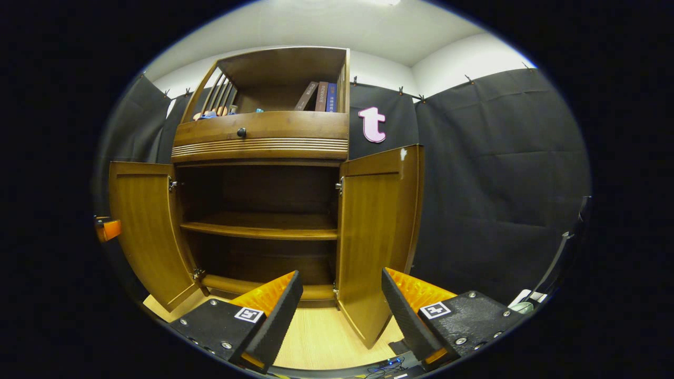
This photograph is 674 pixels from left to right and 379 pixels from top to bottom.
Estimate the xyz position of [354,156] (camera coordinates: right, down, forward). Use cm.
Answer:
(9.9, -26.4, 103.1)

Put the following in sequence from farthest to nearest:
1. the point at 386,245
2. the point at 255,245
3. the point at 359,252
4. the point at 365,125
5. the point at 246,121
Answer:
the point at 365,125 → the point at 255,245 → the point at 246,121 → the point at 359,252 → the point at 386,245

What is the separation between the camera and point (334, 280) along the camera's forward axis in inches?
24.48

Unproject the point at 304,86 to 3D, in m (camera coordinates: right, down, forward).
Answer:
(-0.201, -0.706, 0.775)

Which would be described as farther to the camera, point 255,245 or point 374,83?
point 374,83

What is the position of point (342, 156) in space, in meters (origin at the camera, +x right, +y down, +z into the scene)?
(0.010, -0.111, 0.437)

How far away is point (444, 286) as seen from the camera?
805 millimetres

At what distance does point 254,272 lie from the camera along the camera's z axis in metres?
0.63

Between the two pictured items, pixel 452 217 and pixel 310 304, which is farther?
pixel 452 217

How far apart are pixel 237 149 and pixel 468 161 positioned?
1.12 metres

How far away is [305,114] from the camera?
1.355 ft

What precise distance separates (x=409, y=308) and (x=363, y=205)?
0.818ft

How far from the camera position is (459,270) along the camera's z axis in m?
0.73

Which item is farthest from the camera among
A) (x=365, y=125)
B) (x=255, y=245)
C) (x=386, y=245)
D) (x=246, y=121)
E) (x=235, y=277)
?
(x=365, y=125)

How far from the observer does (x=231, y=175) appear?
0.76m

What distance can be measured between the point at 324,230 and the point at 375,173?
0.33m

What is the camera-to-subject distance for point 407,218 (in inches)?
7.16

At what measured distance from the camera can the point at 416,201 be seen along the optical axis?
0.17m

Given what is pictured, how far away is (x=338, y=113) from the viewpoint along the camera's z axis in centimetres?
43.2

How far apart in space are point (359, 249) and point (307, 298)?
0.40 m

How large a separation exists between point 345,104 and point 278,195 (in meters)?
0.59

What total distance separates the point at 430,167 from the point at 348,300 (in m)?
1.09

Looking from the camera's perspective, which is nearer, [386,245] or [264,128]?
[386,245]
